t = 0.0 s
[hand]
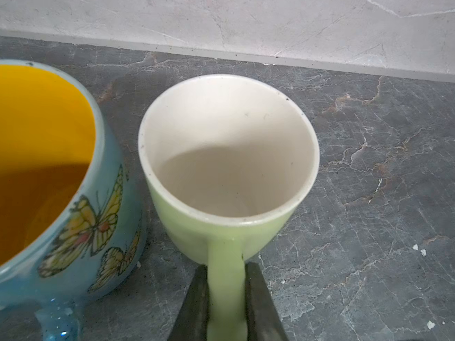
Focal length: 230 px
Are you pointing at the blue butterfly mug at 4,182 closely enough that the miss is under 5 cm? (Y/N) N.
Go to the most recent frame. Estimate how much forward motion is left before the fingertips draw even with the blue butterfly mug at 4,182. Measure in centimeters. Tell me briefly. 4.9 cm along the approach axis.
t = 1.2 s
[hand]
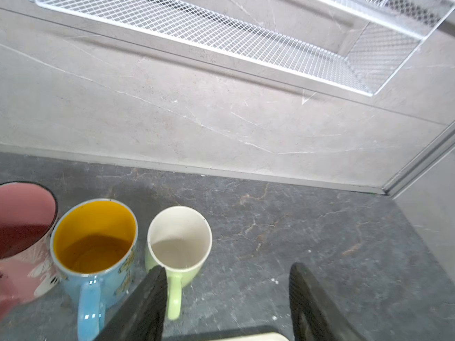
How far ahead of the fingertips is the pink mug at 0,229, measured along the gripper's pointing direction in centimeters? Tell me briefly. 14.3 cm along the approach axis.
